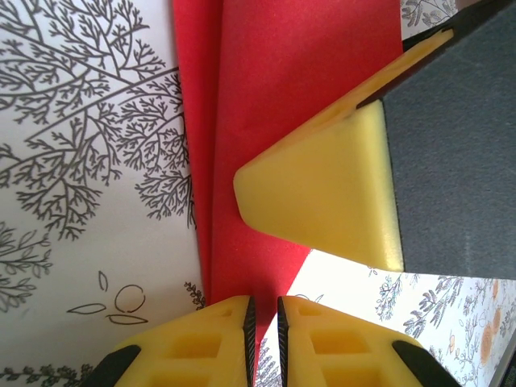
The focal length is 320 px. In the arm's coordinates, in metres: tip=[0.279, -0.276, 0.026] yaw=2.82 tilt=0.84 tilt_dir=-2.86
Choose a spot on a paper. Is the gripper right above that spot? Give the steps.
Paper: at (266, 97)
Going straight down, the gripper lands at: (257, 305)
Gap right in the picture ≈ -0.004 m
Gap up in the picture ≈ 0.061 m
Picture right, in the arm's axes = (cos(yaw), sin(yaw)) = (cos(2.82), sin(2.82)) = (-0.949, 0.316)
Picture up, in the arm's axes = (-sin(yaw), cos(yaw)) = (-0.316, -0.949)
Move = gap right × picture right + gap up × picture up = -0.004 × (-0.949, 0.316) + 0.061 × (-0.316, -0.949) = (-0.015, -0.059) m
New position = tip + move = (0.279, -0.276) + (-0.015, -0.059) = (0.264, -0.335) m
Distance to move = √((-0.015)² + (-0.059)²) = 0.061 m
Lined up (within 0.02 m)? 0.061 ≥ 0.02, so no
